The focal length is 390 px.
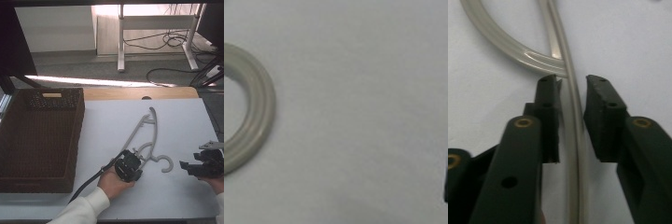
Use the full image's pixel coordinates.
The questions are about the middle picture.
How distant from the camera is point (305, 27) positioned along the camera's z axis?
7.48 inches

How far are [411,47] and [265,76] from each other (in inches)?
2.67

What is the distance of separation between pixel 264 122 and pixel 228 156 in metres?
0.021

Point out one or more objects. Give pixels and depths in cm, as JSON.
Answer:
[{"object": "hook", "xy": [259, 102], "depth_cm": 16.9}]

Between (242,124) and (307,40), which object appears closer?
(242,124)

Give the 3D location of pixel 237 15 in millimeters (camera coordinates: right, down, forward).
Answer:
(-50, -49, 194)

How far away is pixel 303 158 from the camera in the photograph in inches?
6.28

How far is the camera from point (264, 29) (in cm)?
18.9

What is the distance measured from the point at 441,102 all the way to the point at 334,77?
47 mm

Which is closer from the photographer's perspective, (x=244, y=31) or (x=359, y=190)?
(x=359, y=190)

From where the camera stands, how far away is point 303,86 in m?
0.175

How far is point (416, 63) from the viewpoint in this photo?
18.1 centimetres

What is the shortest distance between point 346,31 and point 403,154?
6.6 centimetres

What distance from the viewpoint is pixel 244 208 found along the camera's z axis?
0.492ft

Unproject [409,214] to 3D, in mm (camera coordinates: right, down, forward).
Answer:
(27, 39, 150)

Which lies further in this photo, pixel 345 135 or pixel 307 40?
pixel 307 40

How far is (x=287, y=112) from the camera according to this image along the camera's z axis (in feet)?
0.555

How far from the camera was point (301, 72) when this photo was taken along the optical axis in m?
0.178
